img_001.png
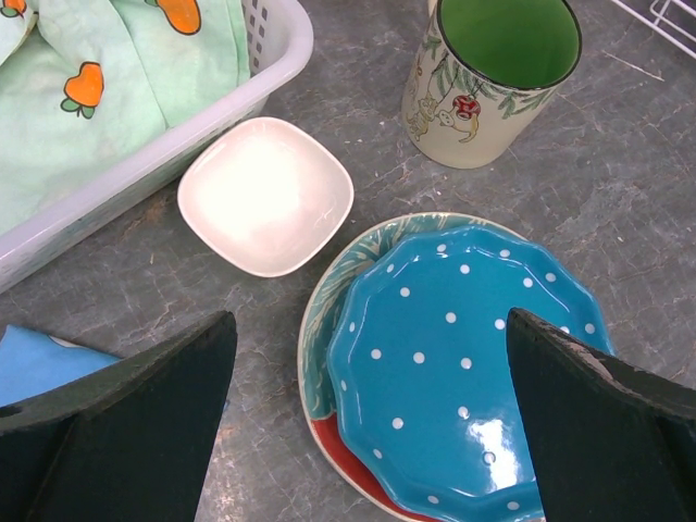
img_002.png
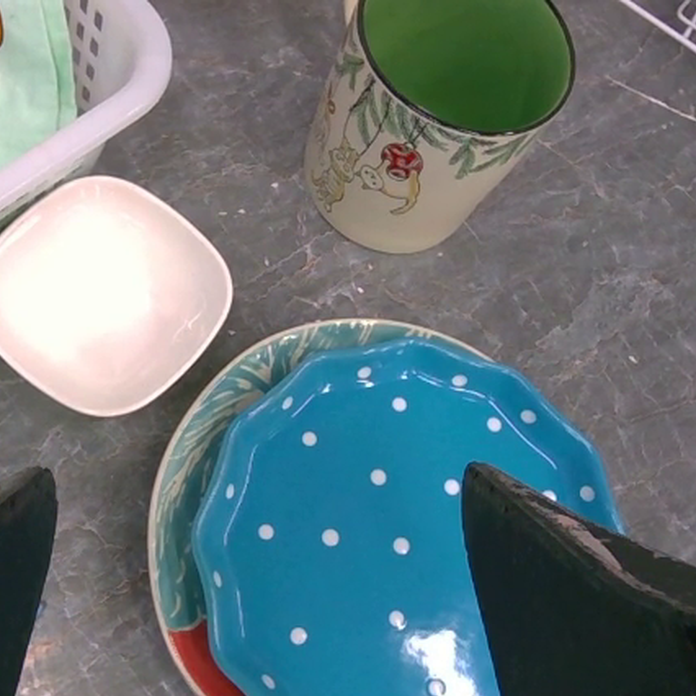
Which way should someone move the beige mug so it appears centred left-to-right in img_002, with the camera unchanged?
Left

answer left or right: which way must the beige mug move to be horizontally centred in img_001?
Left

